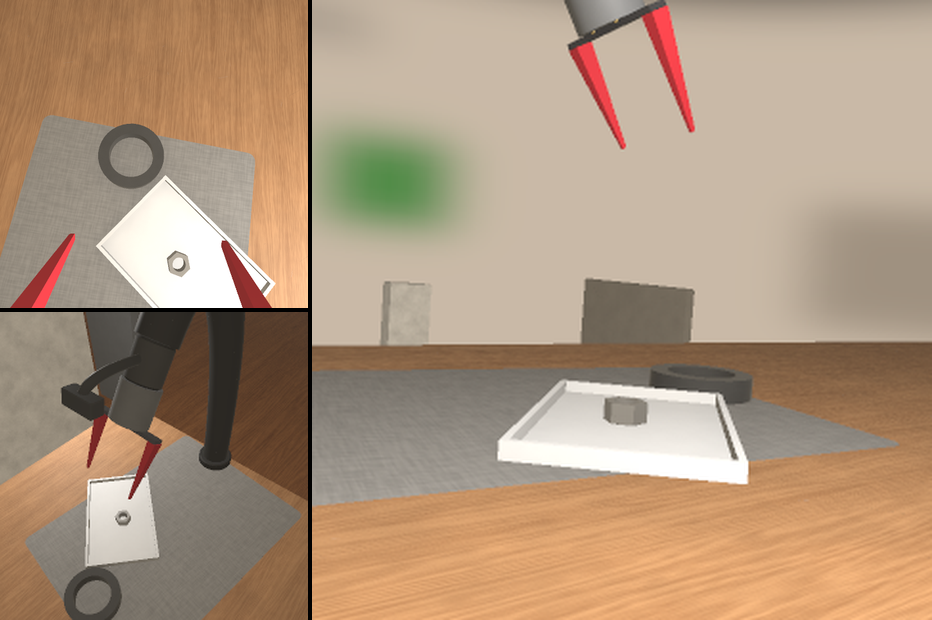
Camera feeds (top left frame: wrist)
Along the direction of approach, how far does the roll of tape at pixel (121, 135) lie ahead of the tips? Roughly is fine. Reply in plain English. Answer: The approach-axis offset between the TCP and the roll of tape at pixel (121, 135) is 11 in.
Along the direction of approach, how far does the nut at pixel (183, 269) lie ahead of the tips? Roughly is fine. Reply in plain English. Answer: The approach-axis offset between the TCP and the nut at pixel (183, 269) is 7 in.
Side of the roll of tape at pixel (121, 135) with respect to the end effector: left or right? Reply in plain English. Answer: Horizontally, the roll of tape at pixel (121, 135) is offset from the gripper to the left.
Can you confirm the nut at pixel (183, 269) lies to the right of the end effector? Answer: yes
